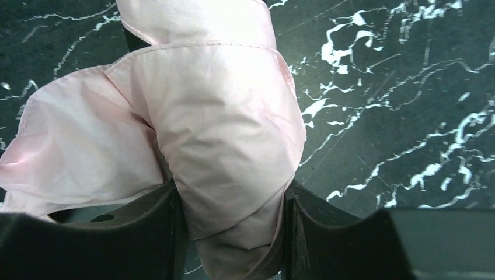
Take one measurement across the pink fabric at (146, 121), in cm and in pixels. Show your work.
Physical size ≈ 10.8 cm
Opposite edges: (29, 99), (301, 152)
Apparent size = √((301 − 29)² + (152 − 99)²) = 277 px
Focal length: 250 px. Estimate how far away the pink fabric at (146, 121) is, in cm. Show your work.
Depth = focal length × physical size / apparent size = 250 × 10.8 / 277 = 9.7 cm
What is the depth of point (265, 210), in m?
0.100
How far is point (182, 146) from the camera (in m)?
0.095
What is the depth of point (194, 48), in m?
0.088
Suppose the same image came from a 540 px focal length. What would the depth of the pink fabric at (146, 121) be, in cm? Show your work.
Depth = focal length × physical size / apparent size = 540 × 10.8 / 277 = 21.1 cm
